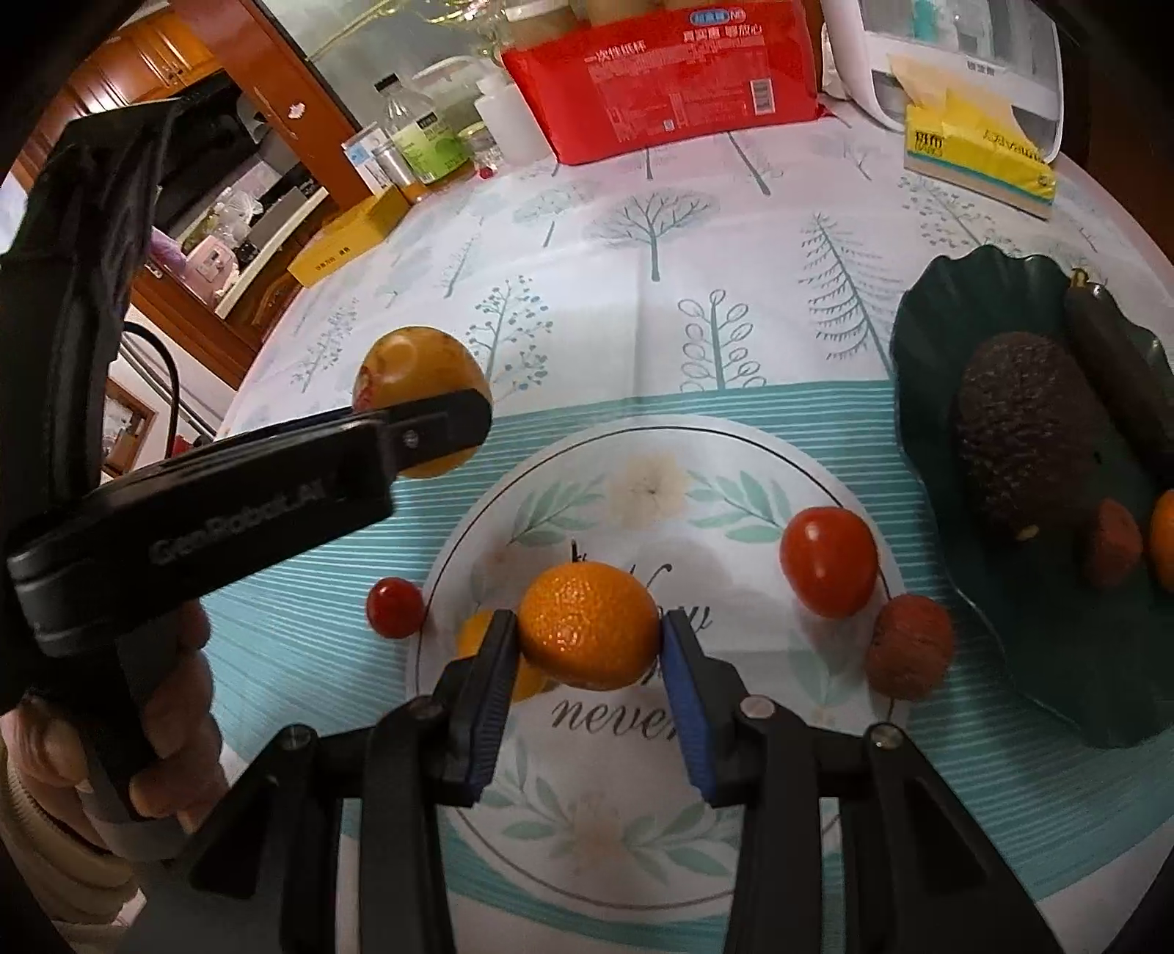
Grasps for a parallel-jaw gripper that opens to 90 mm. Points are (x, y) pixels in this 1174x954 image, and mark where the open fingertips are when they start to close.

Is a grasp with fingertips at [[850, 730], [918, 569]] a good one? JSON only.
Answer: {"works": true}

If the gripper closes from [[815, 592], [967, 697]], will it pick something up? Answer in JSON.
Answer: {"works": false, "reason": "blocked"}

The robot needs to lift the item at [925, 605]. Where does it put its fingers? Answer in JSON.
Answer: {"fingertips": [[861, 757], [920, 551]]}

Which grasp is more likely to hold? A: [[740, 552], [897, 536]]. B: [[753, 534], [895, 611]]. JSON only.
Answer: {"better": "A", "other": "blocked"}

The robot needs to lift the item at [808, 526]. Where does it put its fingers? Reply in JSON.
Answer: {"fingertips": [[745, 638], [894, 505]]}

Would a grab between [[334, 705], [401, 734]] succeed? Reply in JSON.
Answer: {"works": false, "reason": "misses"}

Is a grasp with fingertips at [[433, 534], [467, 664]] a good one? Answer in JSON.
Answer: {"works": false, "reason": "misses"}

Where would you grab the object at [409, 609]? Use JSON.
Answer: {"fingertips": [[393, 556], [414, 685]]}

